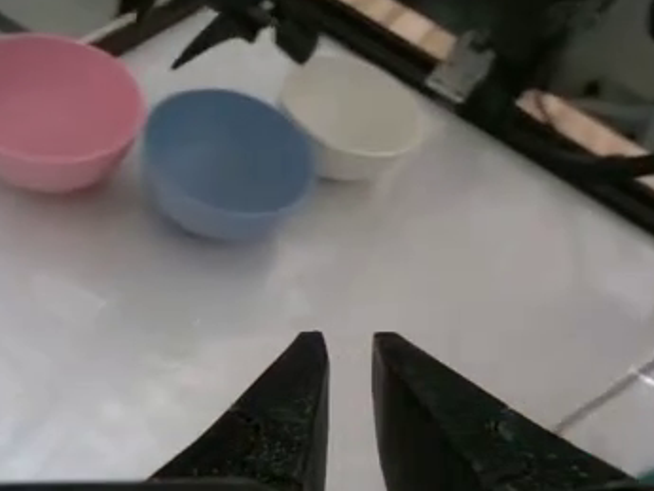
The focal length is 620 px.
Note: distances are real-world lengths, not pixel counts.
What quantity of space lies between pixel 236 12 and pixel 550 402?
0.439 m

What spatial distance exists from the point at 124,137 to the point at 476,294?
37.6cm

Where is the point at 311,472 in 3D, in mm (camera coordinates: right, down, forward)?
(-2, 26, 69)

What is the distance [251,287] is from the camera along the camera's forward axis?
0.536 meters

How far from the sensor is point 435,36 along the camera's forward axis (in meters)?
0.985

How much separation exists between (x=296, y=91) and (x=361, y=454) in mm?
386

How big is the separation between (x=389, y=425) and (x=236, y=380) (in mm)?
397

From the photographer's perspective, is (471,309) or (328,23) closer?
(471,309)

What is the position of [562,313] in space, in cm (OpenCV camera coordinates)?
(25.0, 7.3, 66.7)

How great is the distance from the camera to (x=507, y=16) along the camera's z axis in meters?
0.706

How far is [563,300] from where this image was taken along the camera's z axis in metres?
0.682

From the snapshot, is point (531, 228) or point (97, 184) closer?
point (97, 184)

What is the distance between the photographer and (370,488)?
1.505ft

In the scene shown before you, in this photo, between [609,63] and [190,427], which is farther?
[609,63]

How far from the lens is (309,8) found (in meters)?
0.869

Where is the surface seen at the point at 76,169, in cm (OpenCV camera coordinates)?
(-19.4, -5.9, 46.4)

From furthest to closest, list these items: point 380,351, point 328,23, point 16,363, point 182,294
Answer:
1. point 328,23
2. point 182,294
3. point 16,363
4. point 380,351

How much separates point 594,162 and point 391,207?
13.20 inches

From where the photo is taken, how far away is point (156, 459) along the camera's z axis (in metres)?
0.412

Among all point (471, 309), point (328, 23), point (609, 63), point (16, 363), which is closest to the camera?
point (16, 363)

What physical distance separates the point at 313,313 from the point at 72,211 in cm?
22.6

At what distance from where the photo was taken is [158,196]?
50.0 centimetres

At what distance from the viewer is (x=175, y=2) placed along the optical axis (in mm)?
765
